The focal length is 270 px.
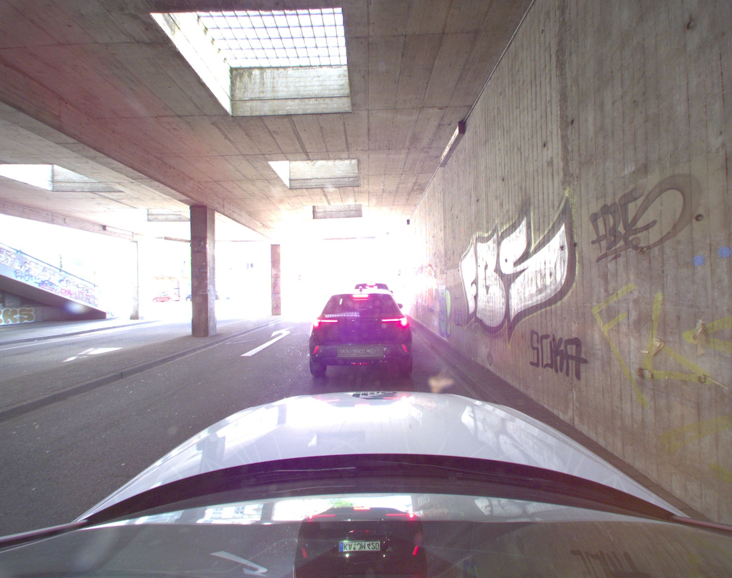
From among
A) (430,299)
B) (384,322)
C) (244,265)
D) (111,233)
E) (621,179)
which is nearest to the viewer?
(621,179)

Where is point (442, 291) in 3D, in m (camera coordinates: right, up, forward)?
(2.01, -0.12, 7.74)

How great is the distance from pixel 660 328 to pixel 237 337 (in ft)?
30.8

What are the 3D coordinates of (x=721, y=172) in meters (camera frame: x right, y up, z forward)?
(2.04, 0.66, 1.60)

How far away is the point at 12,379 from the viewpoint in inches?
177

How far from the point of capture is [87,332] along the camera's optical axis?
11.8m

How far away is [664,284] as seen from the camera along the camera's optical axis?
1922 millimetres

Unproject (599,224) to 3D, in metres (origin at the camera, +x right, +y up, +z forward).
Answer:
(2.02, 0.55, 2.43)

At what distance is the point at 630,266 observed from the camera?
2.16m

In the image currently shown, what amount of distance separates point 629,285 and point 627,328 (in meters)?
0.33

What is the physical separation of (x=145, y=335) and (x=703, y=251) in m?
13.0

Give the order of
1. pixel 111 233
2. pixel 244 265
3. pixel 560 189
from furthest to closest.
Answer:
pixel 244 265 → pixel 111 233 → pixel 560 189

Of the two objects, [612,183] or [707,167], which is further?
[612,183]

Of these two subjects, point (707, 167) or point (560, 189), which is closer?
point (707, 167)

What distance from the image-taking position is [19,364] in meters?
5.99

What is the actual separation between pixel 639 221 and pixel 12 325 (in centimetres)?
2156

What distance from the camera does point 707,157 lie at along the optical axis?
166 centimetres

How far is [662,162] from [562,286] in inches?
51.8

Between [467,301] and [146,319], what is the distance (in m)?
18.5

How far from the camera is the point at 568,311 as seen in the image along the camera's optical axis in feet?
9.24

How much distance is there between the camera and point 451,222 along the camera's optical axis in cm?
677

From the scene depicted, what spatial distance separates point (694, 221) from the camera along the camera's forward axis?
5.70 ft

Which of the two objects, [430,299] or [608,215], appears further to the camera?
[430,299]
